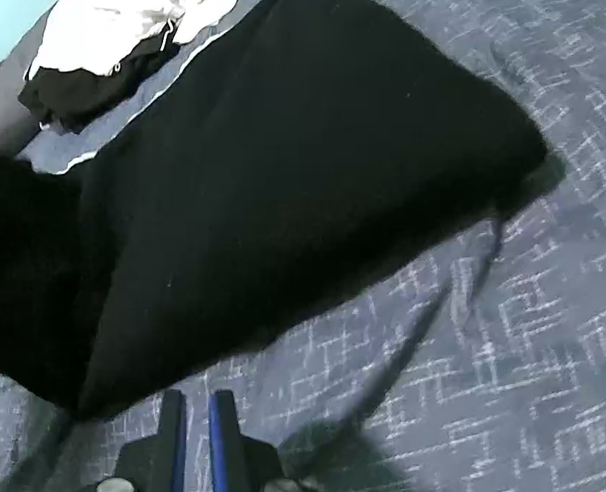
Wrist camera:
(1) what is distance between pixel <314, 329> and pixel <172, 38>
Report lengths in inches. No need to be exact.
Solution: The segment joining pixel <314, 329> and pixel <172, 38> has a length of 20 in.
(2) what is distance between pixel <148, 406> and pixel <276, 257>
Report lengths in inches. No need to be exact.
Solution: As the crow flies, pixel <148, 406> to pixel <276, 257> is 4 in.
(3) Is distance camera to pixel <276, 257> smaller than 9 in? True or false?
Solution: True
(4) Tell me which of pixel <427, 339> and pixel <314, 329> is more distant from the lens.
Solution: Between pixel <427, 339> and pixel <314, 329>, the one lying at greater depth is pixel <314, 329>.
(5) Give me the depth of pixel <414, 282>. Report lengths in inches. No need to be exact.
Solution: In camera coordinates, pixel <414, 282> has a depth of 6 in.
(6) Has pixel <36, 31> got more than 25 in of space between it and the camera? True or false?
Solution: True
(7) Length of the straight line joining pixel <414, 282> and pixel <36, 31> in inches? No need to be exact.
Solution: A string stretched from pixel <414, 282> to pixel <36, 31> would measure 43 in.
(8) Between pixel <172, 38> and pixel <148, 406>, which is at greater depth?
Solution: Comparing pixel <148, 406> and pixel <172, 38>, the more distant object is pixel <172, 38>.
